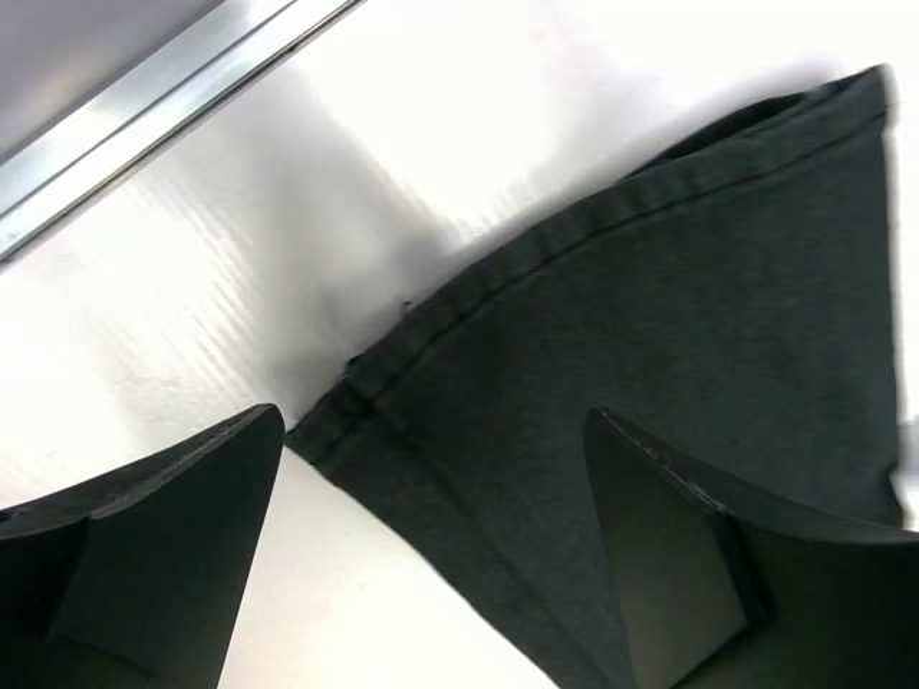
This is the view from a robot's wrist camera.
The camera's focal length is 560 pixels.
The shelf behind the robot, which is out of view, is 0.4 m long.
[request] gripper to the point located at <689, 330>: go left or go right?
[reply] right
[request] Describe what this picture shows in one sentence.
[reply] A dark piece of fabric with stitched hems lies on a white surface between two dark gripper fingers, with a shiny metallic strip at the upper left.
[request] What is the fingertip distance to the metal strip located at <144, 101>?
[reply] 13.3 cm
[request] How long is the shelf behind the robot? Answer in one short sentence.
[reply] The shelf behind the robot is 0.4 m long.
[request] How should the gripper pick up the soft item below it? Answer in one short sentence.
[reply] Pinch a fold or hemmed edge gently and lift slowly so the fabric doesn't slip.
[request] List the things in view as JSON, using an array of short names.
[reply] ["dark fabric item", "white surface", "shiny metallic strip", "left gripper finger", "right gripper finger"]
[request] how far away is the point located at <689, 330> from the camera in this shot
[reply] 22.3 cm
